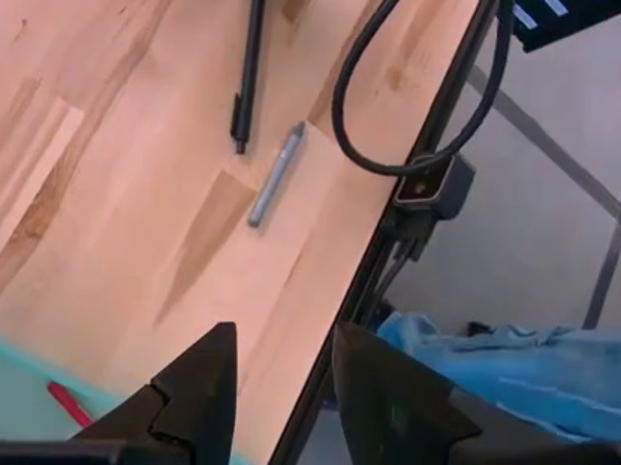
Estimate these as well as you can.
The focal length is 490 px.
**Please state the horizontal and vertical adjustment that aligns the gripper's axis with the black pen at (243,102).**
1.5 centimetres to the left; 4.6 centimetres up.

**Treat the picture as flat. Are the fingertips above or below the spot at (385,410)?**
Above.

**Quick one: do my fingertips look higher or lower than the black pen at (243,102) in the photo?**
Lower.

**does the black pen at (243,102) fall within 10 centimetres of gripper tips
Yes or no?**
No.

